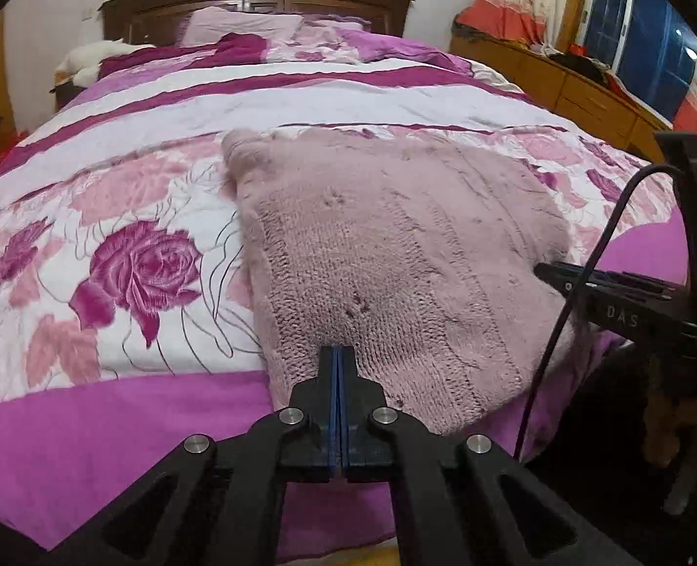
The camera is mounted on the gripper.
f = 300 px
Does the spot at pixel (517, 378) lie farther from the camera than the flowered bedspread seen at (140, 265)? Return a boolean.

false

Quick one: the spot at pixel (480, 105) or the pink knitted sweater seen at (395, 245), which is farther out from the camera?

spot at pixel (480, 105)

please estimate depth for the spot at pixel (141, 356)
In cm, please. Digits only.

12.2

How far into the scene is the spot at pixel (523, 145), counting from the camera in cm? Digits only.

37.6

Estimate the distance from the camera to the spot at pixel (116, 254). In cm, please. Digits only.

15.5

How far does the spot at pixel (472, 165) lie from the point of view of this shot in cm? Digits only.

22.0

